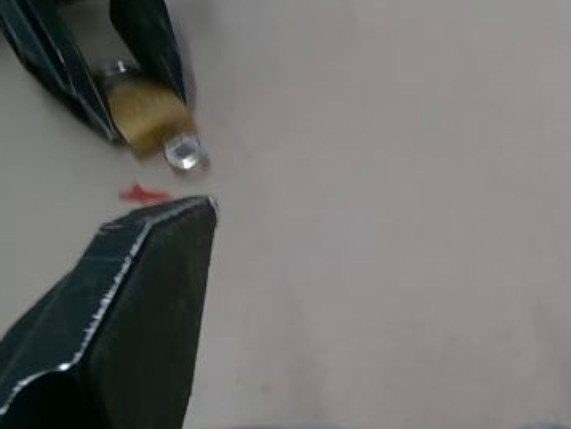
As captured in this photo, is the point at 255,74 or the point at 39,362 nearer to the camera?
the point at 39,362

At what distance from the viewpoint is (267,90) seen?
0.244 m

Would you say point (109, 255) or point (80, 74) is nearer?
point (109, 255)

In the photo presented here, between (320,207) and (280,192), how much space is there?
0.048 ft

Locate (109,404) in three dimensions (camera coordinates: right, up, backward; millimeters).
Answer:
(-17, -18, -64)

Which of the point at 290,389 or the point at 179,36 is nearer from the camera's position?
the point at 290,389

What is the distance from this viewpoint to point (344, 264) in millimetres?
201

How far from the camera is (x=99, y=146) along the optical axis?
232 millimetres

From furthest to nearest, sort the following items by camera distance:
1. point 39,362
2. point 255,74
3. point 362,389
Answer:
point 255,74 > point 362,389 > point 39,362

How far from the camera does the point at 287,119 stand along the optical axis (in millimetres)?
236

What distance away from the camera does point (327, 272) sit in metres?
0.199

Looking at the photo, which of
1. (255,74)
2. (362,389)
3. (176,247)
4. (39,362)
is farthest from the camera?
(255,74)

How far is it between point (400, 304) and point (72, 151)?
0.413 ft

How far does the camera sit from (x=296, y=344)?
18.6cm

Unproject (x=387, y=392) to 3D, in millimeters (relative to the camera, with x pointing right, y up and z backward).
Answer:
(29, -50, -177)

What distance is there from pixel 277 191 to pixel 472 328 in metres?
0.079

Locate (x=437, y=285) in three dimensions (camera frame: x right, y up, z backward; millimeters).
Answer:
(48, -22, -195)

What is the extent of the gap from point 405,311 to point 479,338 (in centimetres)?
2.3

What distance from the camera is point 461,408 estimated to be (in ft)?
0.566

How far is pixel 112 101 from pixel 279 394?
0.117 meters

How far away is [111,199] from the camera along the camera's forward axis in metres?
0.219

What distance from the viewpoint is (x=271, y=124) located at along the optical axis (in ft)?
0.771

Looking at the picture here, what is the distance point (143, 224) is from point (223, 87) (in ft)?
0.567
